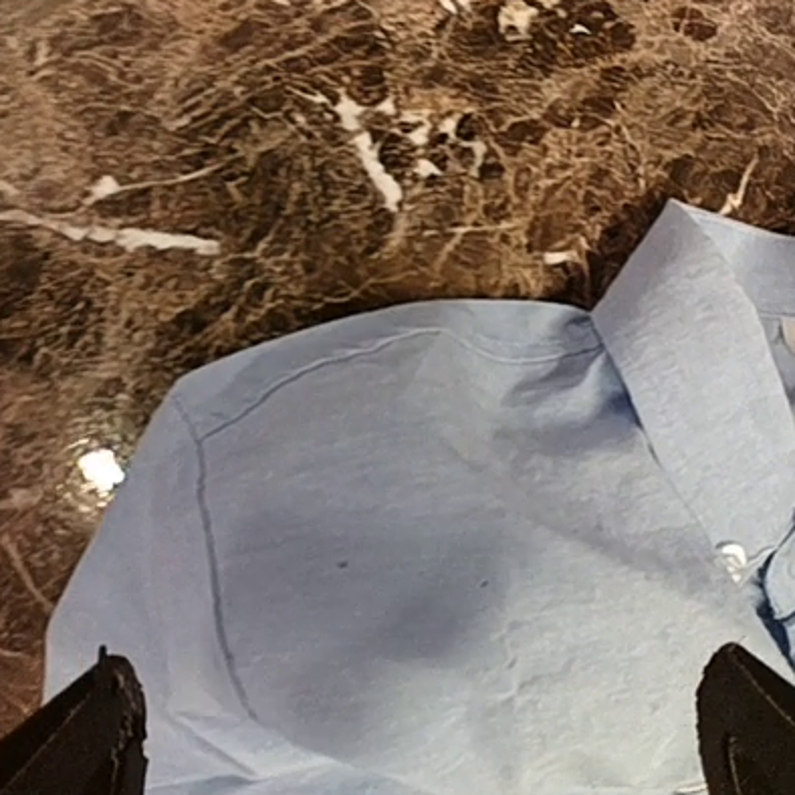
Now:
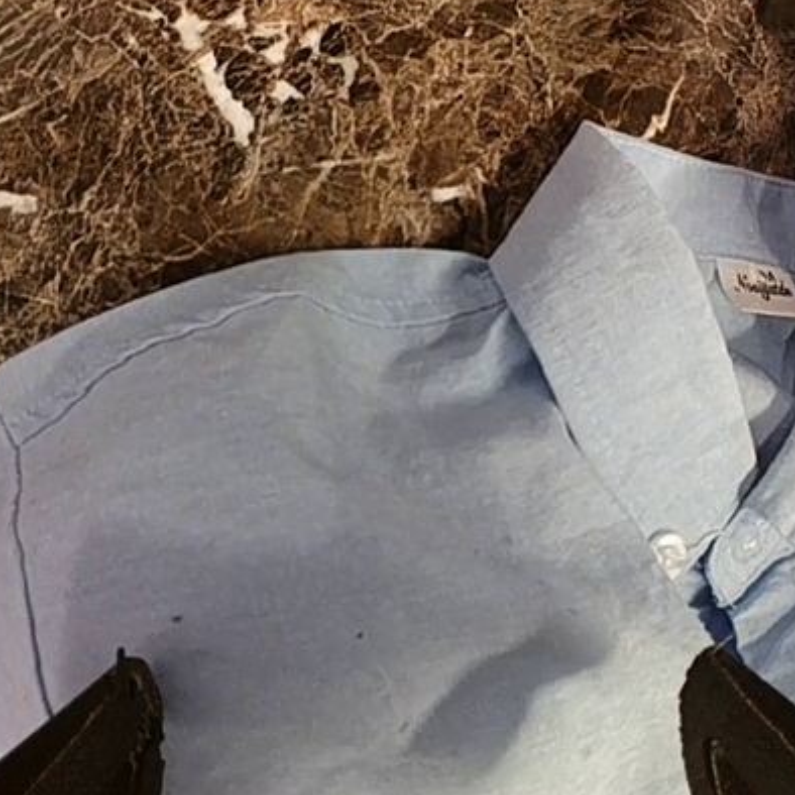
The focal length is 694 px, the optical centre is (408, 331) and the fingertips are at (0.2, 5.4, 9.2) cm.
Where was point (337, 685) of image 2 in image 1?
[464, 623]
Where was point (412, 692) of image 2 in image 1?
[521, 635]
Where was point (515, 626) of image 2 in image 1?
[603, 588]
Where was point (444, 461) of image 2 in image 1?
[552, 465]
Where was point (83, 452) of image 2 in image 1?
[265, 442]
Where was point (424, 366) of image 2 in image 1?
[537, 394]
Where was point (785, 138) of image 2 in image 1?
out of view
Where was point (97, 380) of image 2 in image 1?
[274, 389]
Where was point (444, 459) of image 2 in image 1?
[552, 463]
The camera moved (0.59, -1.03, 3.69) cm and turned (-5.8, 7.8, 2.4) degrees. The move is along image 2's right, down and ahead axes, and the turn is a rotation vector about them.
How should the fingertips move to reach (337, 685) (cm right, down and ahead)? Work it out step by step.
Match in image 1: (464, 623)
Lens distortion: significant, but it mostly cancels in the depth
With the camera's turn undone = (464, 623) rotated by (5.8, -7.8, -2.4) degrees = (379, 542)
Parallax in y = 542 - 685 = -143 px
Pixels from centre = 542 - 331 = 211 px
Depth = (focal length × move down - pixels from centre × move ahead) / parallax = (694 × (-1.03) - 211 × 3.69) / (-143) = (-714.82 - 778.59) / (-143) = -1493.41 / (-143) = 10.4 cm
Right of the camera ≈ -1.2 cm
Down from the camera ≈ 5.8 cm
Offset = (right, down, depth) - fingertips = (-1.2, 5.8, 10.4) - (0.2, 5.4, 9.2) = (-1.4, 0.4, 1.2) cm
Between the fingers? maybe
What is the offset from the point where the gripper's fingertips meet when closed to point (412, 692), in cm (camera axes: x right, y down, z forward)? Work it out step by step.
Match in image 1: (521, 635)
Lens distortion: significant, but it mostly cancels in the depth
With the camera's turn undone = (521, 635) rotated by (5.8, -7.8, -2.4) degrees = (434, 548)
Parallax in y = 548 - 692 = -144 px
Pixels from centre = 548 - 331 = 217 px
Depth = (focal length × move down - pixels from centre × move ahead) / parallax = (694 × (-1.03) - 217 × 3.69) / (-144) = (-714.82 - 800.73) / (-144) = -1515.55 / (-144) = 10.5 cm
Right of the camera ≈ 0.1 cm
Down from the camera ≈ 6.0 cm
Offset = (right, down, depth) - fingertips = (0.1, 6.0, 10.5) - (0.2, 5.4, 9.2) = (-0.1, 0.6, 1.3) cm
Between the fingers? maybe
